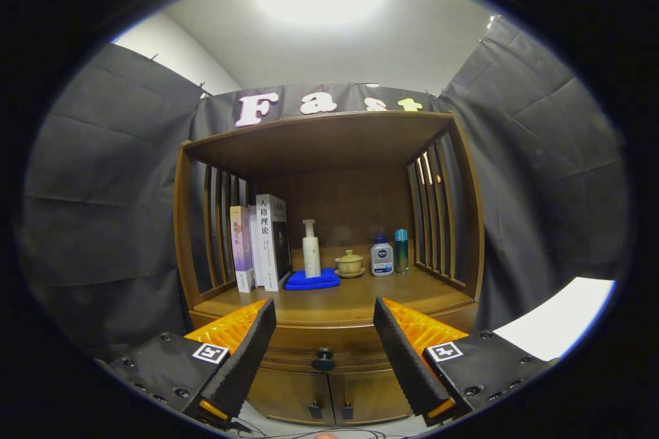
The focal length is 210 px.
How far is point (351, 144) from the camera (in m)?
0.44
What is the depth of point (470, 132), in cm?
103.3
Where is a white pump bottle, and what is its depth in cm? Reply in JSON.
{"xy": [310, 241], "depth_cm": 54.6}
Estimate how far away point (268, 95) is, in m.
1.22
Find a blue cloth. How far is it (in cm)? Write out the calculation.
Location: (326, 281)
Endpoints: (287, 281), (338, 277)
Apparent span = sqrt((338 - 287)^2 + (281 - 277)^2) = 51 px
True span: about 12.5 cm
Depth = focal length * true span / apparent span = 210 * 12.5 / 51 = 51.5 cm
